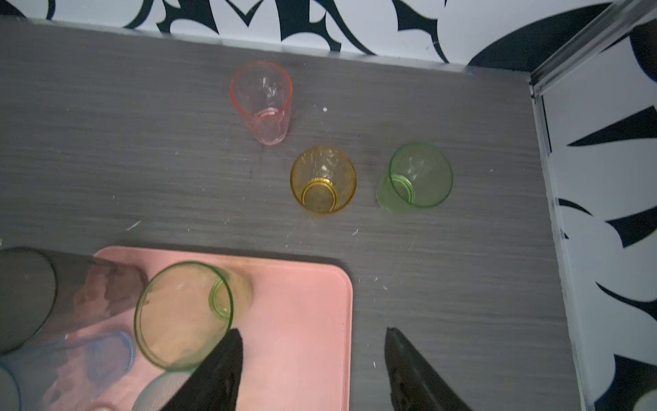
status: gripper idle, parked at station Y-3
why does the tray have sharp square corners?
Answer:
It doesn't, its visible corners are rounded.
What distance is the short yellow tumbler at (323, 180) from the camera at?
Answer:
37.7 cm
Quick one: the point at (43, 295) or the point at (511, 254), which is farther out from the camera?
Answer:
The point at (511, 254)
Estimate the distance between the camera and the point at (436, 323).
Answer:
34.0 cm
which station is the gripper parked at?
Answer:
It's parked at station Y-3.
At what distance from the camera does the point at (310, 337) appear?
Answer:
32.6 cm
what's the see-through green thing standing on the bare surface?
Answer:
It's a green tumbler.
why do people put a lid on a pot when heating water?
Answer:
The lid keeps heat and steam in, so the water boils sooner.
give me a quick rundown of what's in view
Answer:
A gripper's dark fingers are over a grey wood-look surface with several coloured see-through cups, some standing in the open and others lying on or near a pink tray, with black-and-white patterned panels around the edge.
